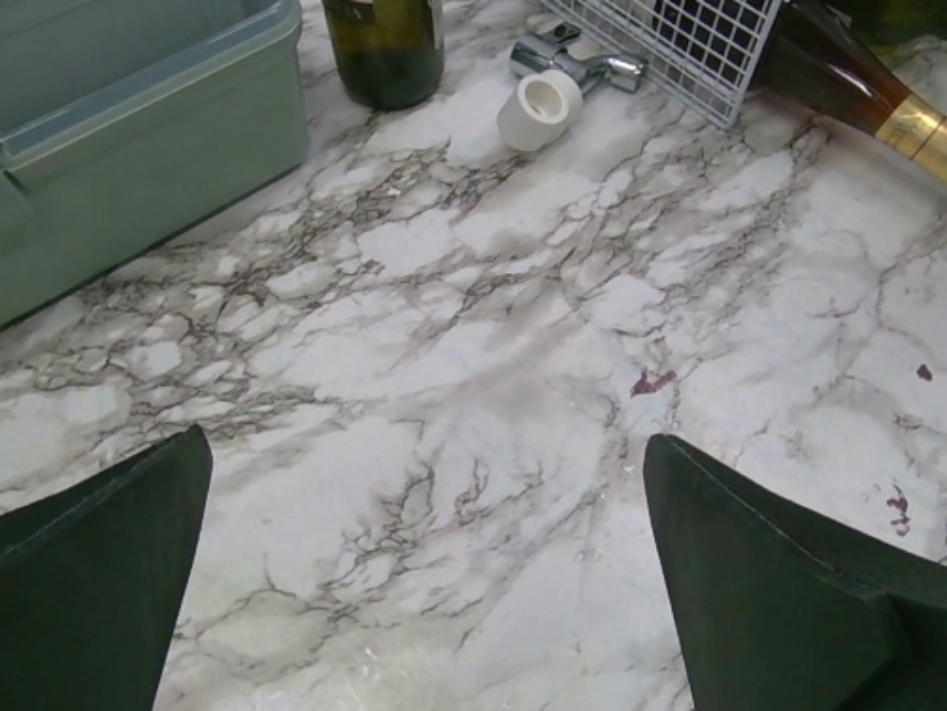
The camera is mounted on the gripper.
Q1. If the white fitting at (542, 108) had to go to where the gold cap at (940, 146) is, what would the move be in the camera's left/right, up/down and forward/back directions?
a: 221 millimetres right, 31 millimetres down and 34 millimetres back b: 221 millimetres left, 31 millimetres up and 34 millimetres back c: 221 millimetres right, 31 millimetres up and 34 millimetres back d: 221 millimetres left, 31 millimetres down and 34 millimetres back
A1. a

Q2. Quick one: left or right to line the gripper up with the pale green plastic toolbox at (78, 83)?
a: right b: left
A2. b

